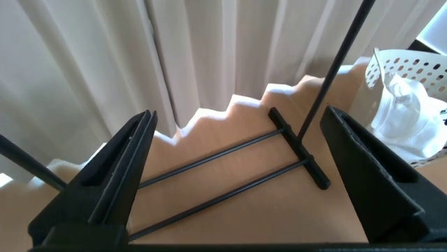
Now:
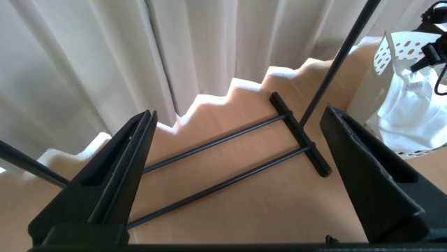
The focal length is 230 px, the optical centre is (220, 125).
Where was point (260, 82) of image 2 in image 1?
[260, 98]
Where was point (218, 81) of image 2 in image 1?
[219, 95]
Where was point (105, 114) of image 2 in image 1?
[110, 127]
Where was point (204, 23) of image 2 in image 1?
[206, 42]
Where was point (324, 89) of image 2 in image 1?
[319, 103]
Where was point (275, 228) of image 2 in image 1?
[275, 240]
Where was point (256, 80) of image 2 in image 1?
[255, 96]
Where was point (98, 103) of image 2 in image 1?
[104, 117]
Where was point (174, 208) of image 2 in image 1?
[175, 220]
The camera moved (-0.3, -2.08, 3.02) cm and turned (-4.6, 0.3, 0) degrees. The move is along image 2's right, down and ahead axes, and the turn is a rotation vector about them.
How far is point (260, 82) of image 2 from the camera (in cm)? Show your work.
Same point in image 1: (260, 98)
Lens distortion: small
With the camera's turn undone = (260, 98) rotated by (4.6, -0.3, 0) degrees = (259, 79)
Disparity in y = 79 - 82 = -3 px, too small to triangulate
Estimated depth ≈ 103.6 cm
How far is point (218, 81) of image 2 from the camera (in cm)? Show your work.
Same point in image 1: (219, 95)
Lens distortion: small
With the camera's turn undone = (219, 95) rotated by (4.6, -0.3, 0) degrees = (218, 76)
Disparity in y = 76 - 81 = -5 px, too small to triangulate
Estimated depth ≈ 90.8 cm
